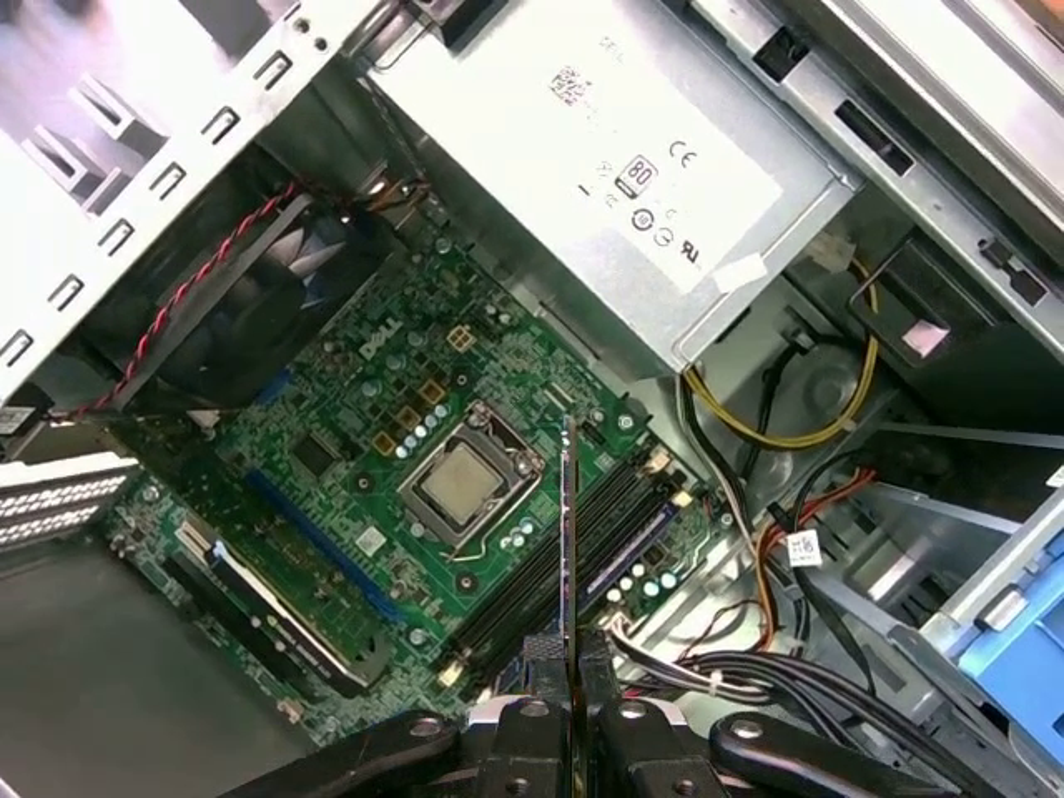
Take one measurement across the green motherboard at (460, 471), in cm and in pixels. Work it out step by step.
Real size ≈ 25.0 cm
Opposite edges: (196, 620), (606, 389)
Size in pixels = √((606 - 196)² + (620 - 389)²) = 471 px
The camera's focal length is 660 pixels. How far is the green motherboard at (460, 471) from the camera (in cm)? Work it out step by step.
Distance = focal length × real size / size in pixels = 660 × 25.0 / 471 = 35.0 cm
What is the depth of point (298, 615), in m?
0.274
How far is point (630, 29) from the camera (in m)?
0.199
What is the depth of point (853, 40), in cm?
18.0
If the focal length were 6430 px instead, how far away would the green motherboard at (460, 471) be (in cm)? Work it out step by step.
Distance = focal length × real size / size in pixels = 6430 × 25.0 / 471 = 341.3 cm
